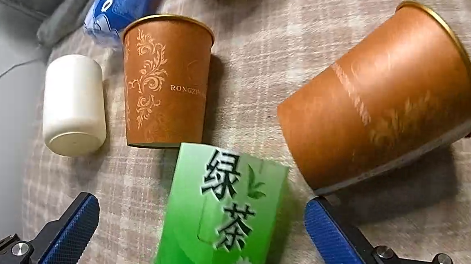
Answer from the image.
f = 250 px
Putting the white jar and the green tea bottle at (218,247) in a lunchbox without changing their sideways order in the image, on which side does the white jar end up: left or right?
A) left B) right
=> A) left
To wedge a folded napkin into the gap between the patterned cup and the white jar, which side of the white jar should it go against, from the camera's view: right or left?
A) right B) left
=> A) right
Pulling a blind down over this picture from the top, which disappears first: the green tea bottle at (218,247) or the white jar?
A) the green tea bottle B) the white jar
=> B) the white jar
